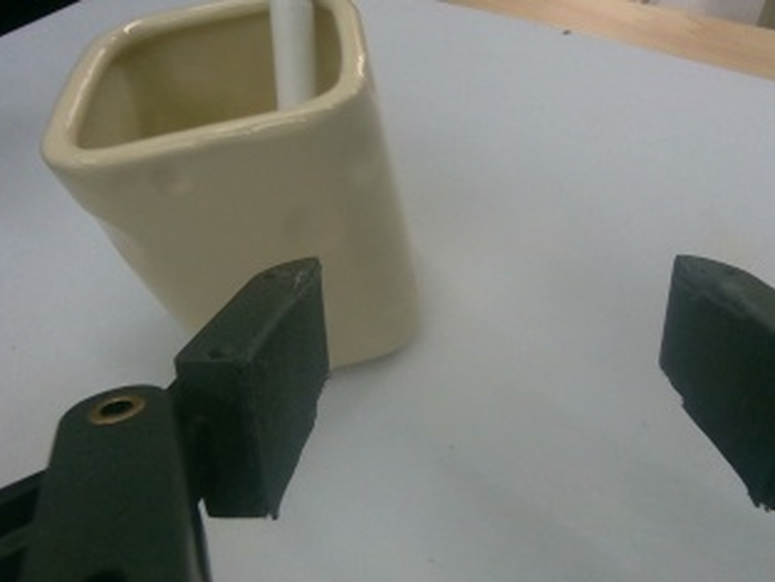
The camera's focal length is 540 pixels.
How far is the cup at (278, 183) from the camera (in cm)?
13.7
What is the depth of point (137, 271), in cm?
15.3
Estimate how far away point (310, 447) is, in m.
0.191
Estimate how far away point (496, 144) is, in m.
0.286
